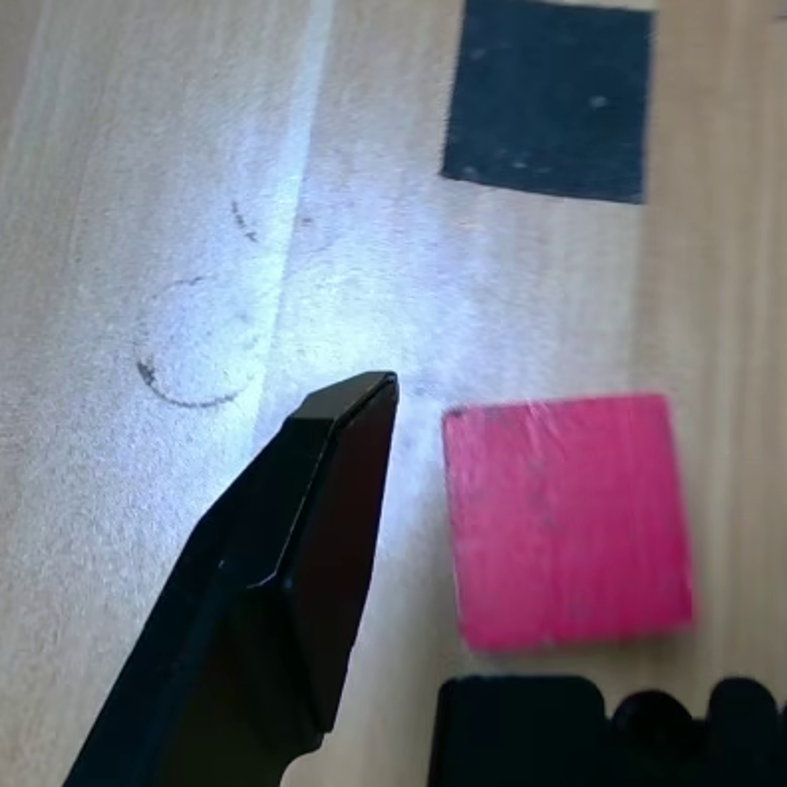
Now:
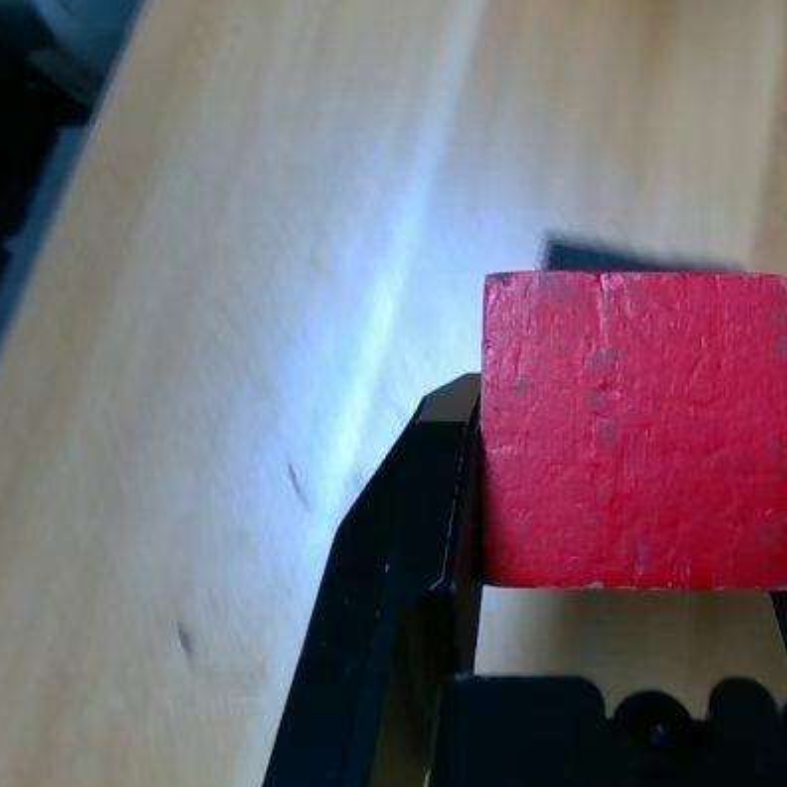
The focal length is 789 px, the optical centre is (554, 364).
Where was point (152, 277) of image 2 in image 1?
[67, 44]
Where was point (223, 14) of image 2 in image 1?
out of view
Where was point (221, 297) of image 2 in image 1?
[144, 58]
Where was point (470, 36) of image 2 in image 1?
out of view
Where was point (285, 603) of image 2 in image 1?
[243, 329]
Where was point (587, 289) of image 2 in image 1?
moved
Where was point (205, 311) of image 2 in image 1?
[129, 72]
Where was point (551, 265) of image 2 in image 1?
[471, 13]
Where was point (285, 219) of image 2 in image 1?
out of view
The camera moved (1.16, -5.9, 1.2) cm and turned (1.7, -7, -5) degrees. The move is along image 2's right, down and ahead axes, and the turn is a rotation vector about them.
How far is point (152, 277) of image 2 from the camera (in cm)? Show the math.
Match in image 1: (67, 44)
Lens distortion: small
With the camera's turn undone = (67, 44) rotated by (-1.7, 7, 5) degrees = (222, 55)
Parallax in y = 55 - 277 = -222 px
Pixels from centre = 55 - 364 = -309 px
Depth = (focal length * move down - pixels from centre * move ahead) / parallax = (789 * (-5.9) - (-309) * 1.2) / (-222) = (-4655.1 - (-370.8)) / (-222) = -4284.3 / (-222) = 19.3 cm
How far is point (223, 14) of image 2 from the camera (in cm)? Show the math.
Match in image 1: out of view, so can't triangulate
Depth by eye ~ 21.1 cm
